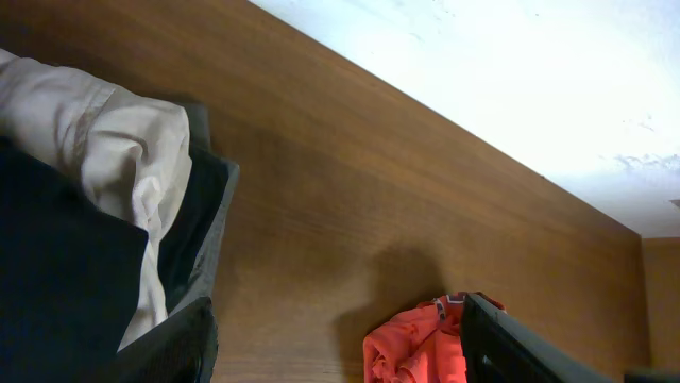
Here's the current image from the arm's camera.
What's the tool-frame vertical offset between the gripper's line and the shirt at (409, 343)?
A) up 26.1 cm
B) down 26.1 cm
B)
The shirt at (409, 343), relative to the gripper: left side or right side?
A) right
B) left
A)
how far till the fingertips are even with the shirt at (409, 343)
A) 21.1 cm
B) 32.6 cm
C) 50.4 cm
A)
